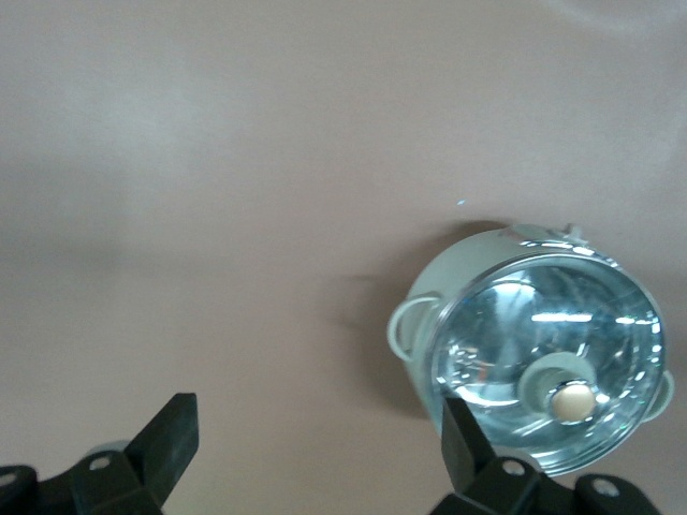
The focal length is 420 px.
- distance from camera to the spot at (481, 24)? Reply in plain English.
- It's about 0.46m away.
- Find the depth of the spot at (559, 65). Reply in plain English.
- The spot at (559, 65) sits about 0.47m away.
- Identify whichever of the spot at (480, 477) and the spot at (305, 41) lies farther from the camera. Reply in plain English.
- The spot at (305, 41) is farther.
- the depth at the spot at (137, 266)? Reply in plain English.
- The depth is 0.51m.
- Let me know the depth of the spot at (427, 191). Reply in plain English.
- I'd estimate 0.50m.
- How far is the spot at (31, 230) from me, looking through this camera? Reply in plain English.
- 0.49m.
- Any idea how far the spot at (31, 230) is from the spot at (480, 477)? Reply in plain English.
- I get 0.57m.
